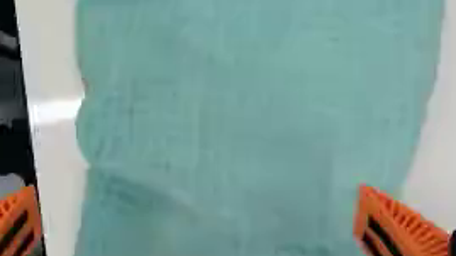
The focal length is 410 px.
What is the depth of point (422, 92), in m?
0.203
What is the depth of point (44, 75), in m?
0.244
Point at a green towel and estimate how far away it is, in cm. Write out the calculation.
Position in the image: (261, 48)
Edge pixels: (85, 100), (406, 172)
Size in pixels = sqrt((406 - 85)**2 + (172 - 100)**2) = 329 px
Actual size ~ 16.9 cm
Depth = focal length * actual size / size in pixels = 410 * 16.9 / 329 = 21.1 cm
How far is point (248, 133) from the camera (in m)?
0.208
